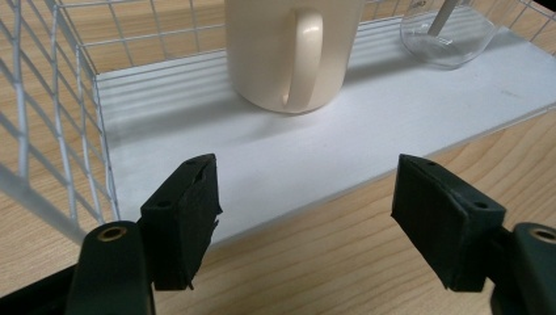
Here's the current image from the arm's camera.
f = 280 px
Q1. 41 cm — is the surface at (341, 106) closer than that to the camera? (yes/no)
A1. Yes

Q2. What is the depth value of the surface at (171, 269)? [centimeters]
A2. 7.0 cm

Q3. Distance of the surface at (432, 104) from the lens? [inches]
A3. 8.4 in

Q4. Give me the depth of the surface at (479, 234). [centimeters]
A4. 6.6 cm

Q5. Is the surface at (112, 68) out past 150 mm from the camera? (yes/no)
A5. Yes

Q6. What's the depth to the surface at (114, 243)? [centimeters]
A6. 6.0 cm

